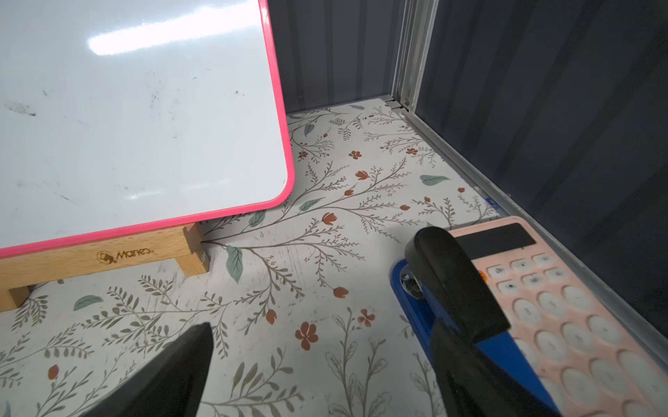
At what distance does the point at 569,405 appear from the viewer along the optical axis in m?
0.130

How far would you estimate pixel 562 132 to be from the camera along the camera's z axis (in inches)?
9.62

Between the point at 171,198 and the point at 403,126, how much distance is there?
0.320 m

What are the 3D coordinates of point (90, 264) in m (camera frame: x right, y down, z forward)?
(-0.171, 0.041, 0.171)

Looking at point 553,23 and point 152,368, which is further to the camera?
point 553,23

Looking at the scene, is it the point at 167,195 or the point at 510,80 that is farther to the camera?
the point at 510,80

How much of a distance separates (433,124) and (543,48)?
0.189 meters

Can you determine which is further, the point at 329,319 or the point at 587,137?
the point at 587,137

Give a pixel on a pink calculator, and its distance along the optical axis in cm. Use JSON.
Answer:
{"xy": [563, 300], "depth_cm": 16.4}

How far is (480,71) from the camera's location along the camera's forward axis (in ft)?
1.065

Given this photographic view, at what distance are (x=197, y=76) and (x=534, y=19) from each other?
346 millimetres

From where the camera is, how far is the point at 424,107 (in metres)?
0.451

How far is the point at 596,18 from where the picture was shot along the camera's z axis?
0.679 ft

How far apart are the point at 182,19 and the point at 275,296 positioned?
0.627ft

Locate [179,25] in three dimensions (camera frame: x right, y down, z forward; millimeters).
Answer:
(-92, -105, 148)

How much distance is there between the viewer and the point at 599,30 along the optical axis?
0.677 ft

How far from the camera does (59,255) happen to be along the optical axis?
6.51 inches

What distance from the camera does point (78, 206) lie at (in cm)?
17.1
